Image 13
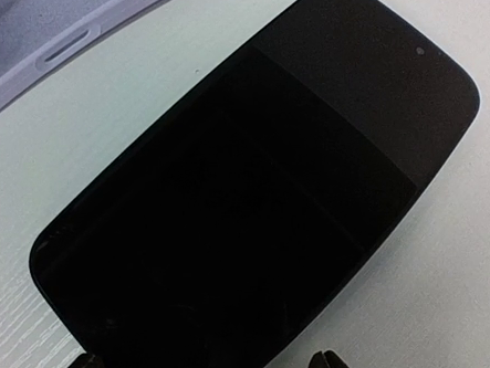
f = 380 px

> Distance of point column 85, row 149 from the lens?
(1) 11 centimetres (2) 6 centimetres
1
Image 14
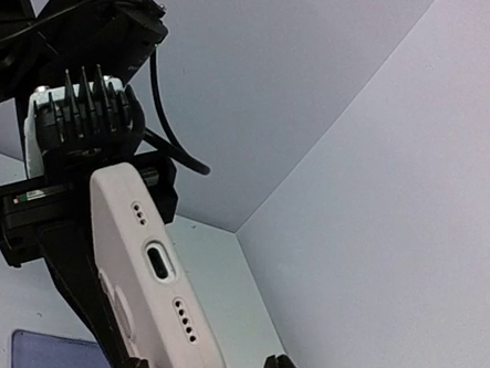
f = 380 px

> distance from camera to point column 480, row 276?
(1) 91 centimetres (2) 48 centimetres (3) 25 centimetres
2
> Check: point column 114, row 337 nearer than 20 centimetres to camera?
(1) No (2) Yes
2
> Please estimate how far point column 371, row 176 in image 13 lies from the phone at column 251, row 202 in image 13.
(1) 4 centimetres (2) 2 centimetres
1
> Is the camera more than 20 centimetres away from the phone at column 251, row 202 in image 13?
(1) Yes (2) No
2
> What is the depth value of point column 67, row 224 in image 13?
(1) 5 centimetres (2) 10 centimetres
2
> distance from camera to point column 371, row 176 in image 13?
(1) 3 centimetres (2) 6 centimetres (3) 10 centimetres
3
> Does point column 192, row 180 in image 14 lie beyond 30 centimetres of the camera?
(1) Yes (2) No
1
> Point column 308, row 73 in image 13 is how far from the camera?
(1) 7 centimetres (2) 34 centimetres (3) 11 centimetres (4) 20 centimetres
3
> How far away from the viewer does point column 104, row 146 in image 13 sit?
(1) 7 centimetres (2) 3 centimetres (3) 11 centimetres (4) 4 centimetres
3
